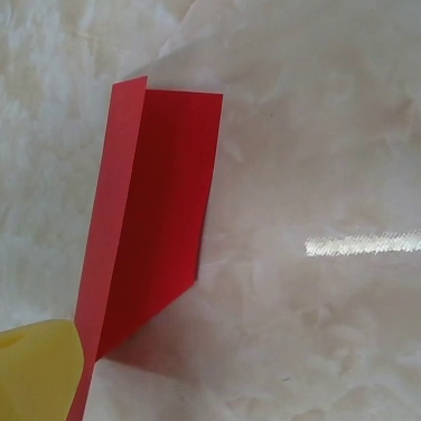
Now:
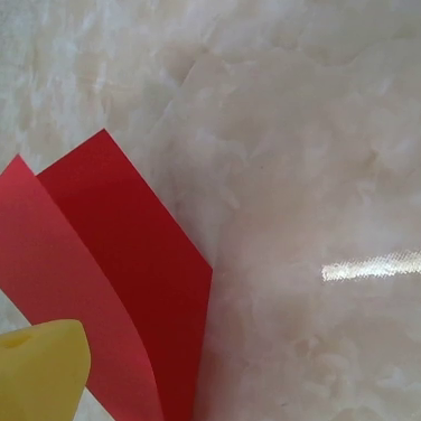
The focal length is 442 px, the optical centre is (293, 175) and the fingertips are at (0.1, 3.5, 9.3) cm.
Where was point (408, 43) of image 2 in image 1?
out of view
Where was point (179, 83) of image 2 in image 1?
[178, 20]
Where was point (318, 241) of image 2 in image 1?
[336, 199]
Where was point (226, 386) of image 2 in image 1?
[220, 358]
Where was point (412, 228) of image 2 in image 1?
out of view
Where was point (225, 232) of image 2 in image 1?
[225, 188]
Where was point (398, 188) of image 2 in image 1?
out of view
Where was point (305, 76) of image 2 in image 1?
[329, 10]
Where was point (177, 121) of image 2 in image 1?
[174, 63]
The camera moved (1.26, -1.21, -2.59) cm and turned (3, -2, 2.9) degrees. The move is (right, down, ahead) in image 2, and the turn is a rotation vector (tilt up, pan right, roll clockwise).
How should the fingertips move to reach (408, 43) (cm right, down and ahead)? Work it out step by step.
Same point in image 1: out of view, so can't triangulate
Estimated depth ~ 17.9 cm
Right of the camera = (x - centre x) * depth / focal length = (408 - 293) * 17.9 / 442 = 4.7 cm
Down from the camera = (y - centre y) * depth / focal length = (43 - 175) * 17.9 / 442 = -5.3 cm
From the fingertips = (right, down, depth) - fingertips = (4.7, -5.3, 17.9) - (0.1, 3.5, 9.3) = (4.6, -8.8, 8.6) cm
Between the fingers? no
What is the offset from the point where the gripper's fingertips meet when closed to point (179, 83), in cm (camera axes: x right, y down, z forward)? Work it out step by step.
Same point in image 1: (178, 20)
Lens distortion: small
With the camera's turn undone = (178, 20) rotated by (-3, 2, -2.9) degrees = (189, 52)
Shift in y = 52 - 83 = -31 px
Pixels from centre = 52 - 175 = -123 px
Depth = (focal length * move down - pixels from centre * move ahead) / shift = (442 * (-1.21) - (-123) * (-2.59)) / (-31) = (-534.82 - 318.57) / (-31) = -853.39 / (-31) = 27.5 cm
Right of the camera = (x - centre x) * depth / focal length = (179 - 293) * 27.5 / 442 = -7.1 cm
Down from the camera = (y - centre y) * depth / focal length = (83 - 175) * 27.5 / 442 = -5.7 cm
From the fingertips = (right, down, depth) - fingertips = (-7.1, -5.7, 27.5) - (0.1, 3.5, 9.3) = (-7.2, -9.2, 18.2) cm
Between the fingers? no
